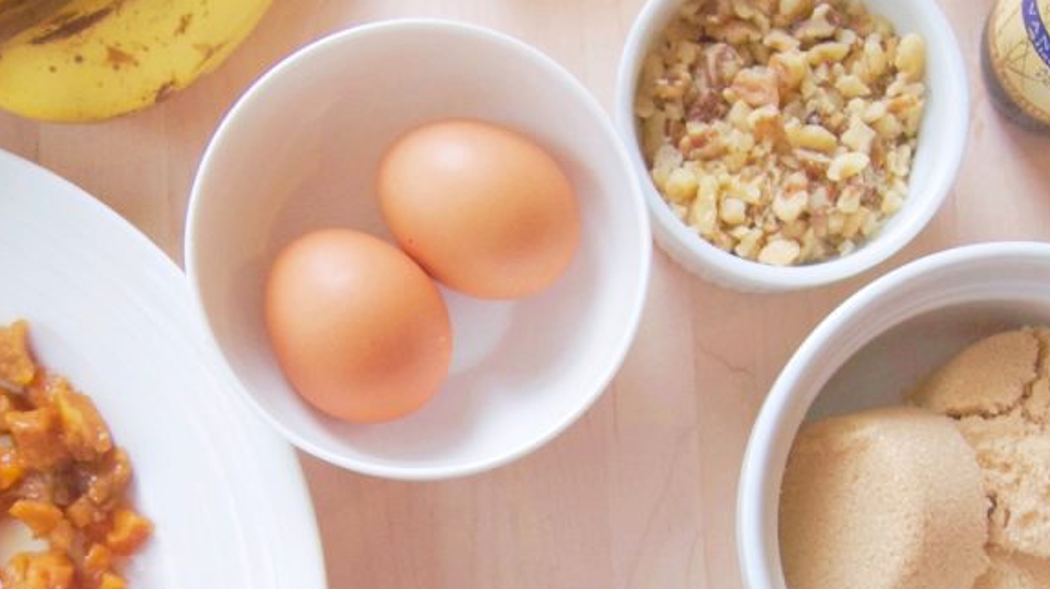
**Question:** would the white bowl with egg at 335,187 be more than 200 mm across
**Answer:** No.

**Question:** Does the brown egg at 480,207 measure less than 22 mm from side to side?
**Answer:** No.

